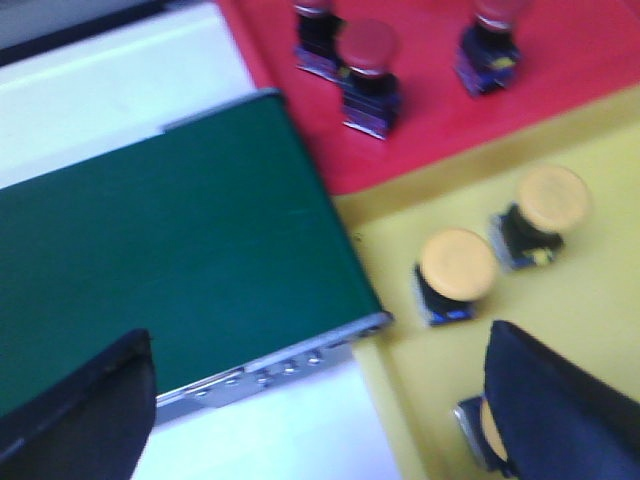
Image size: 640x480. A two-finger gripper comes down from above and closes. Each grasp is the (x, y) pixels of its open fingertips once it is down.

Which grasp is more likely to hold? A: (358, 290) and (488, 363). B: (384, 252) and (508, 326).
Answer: B

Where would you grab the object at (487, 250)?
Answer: [[402, 251], [500, 307]]

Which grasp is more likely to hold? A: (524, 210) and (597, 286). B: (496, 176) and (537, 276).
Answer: B

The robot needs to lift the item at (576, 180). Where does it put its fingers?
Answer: [[491, 190], [581, 252]]

